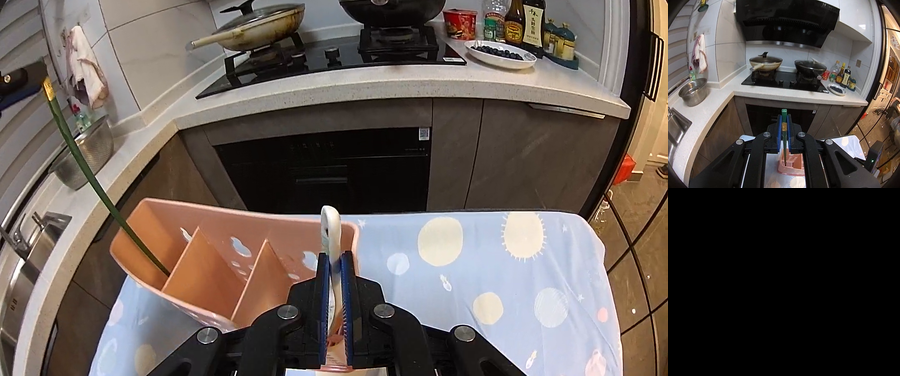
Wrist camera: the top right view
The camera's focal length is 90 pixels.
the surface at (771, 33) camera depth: 30.6 inches
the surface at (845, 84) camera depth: 34.1 inches
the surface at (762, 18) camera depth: 21.5 inches
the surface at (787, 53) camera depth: 39.5 inches
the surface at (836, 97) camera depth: 26.6 inches
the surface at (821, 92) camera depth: 28.0 inches
